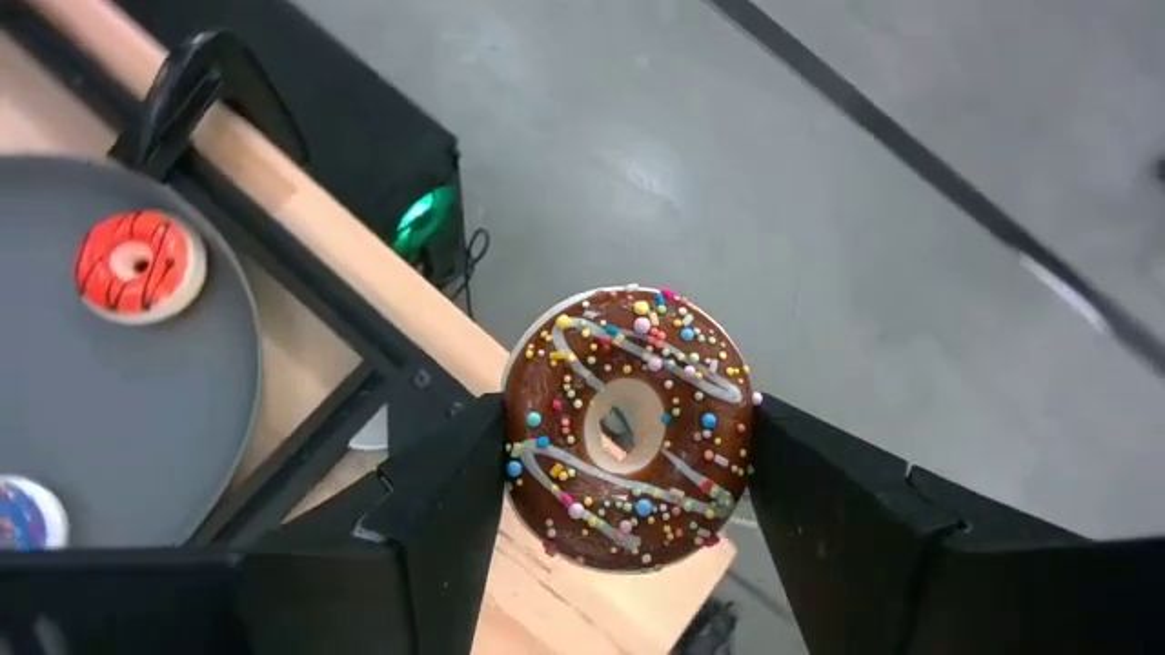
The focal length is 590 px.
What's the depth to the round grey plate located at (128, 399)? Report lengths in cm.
approximately 25.2 cm
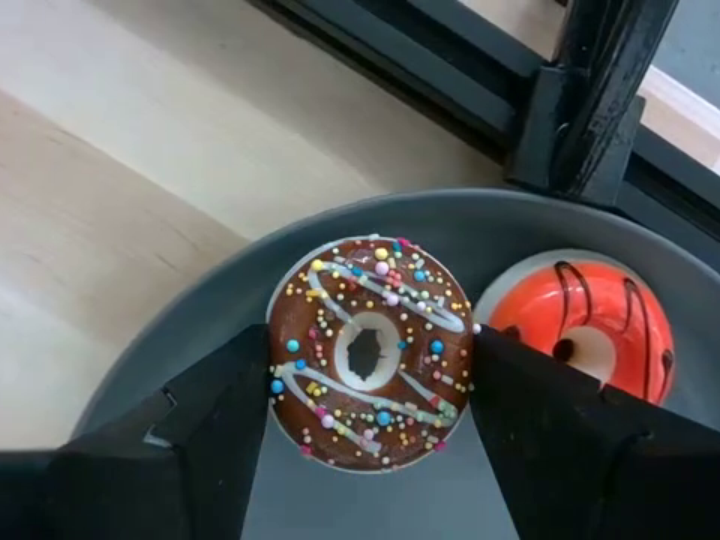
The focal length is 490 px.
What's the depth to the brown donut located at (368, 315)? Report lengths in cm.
approximately 9.8 cm
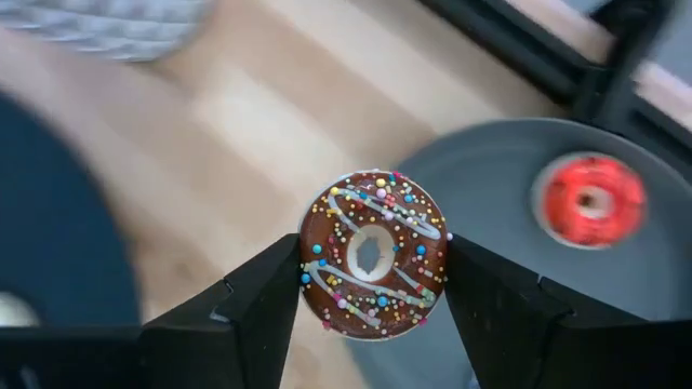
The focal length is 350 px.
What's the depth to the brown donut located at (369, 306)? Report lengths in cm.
approximately 9.5 cm
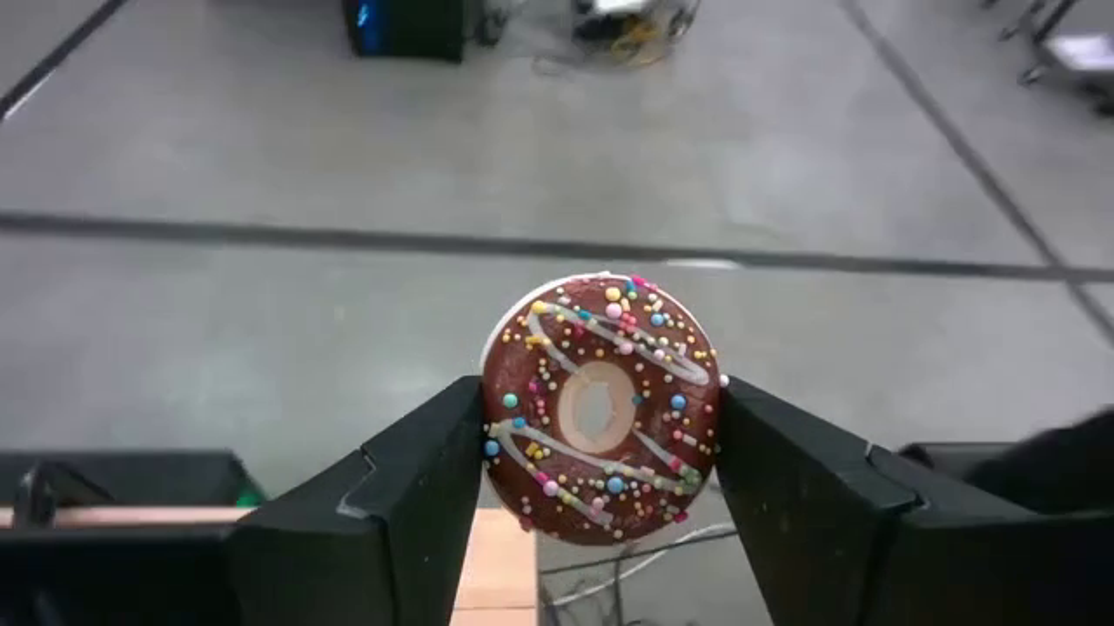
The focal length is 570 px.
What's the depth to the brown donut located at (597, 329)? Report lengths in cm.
approximately 9.9 cm
